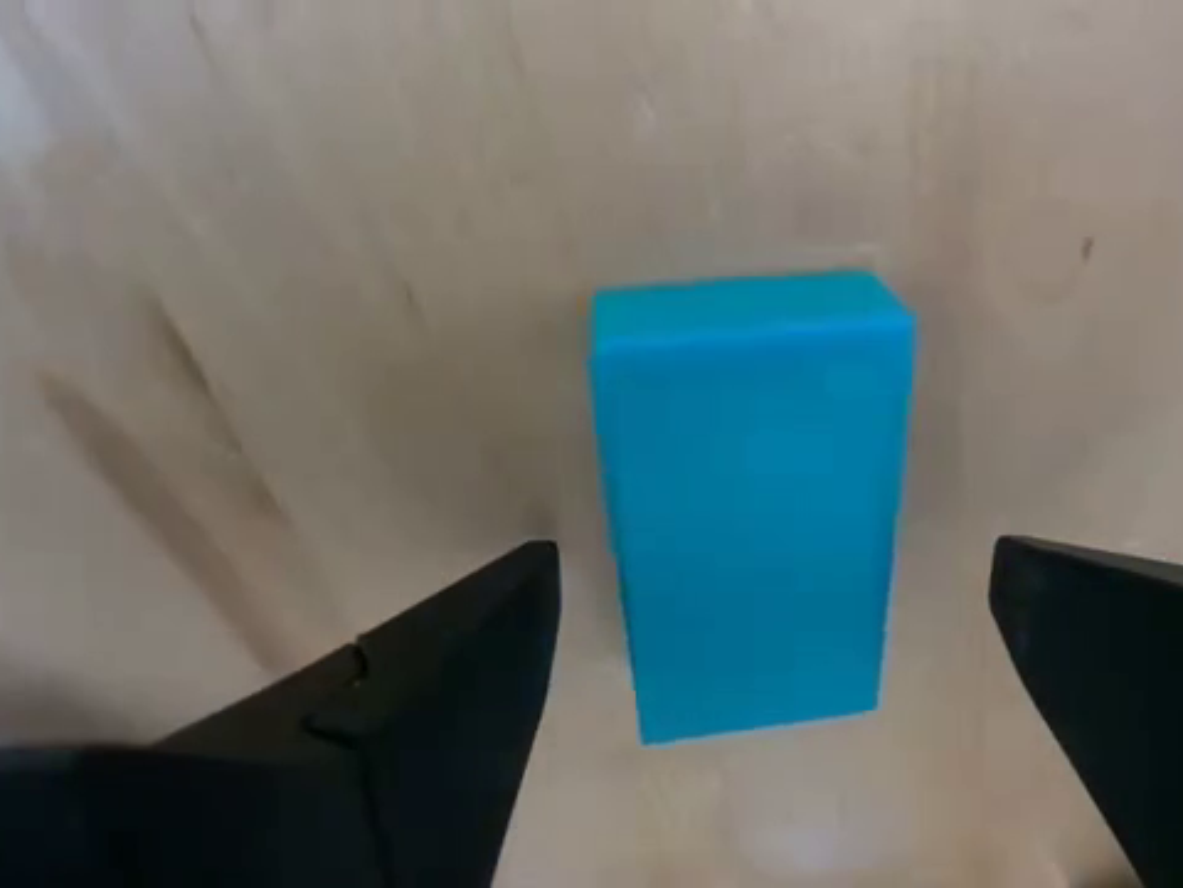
What's the distance to the cyan block from the camera position?
Answer: 92 mm
Width of the cyan block please.
Answer: 34 mm
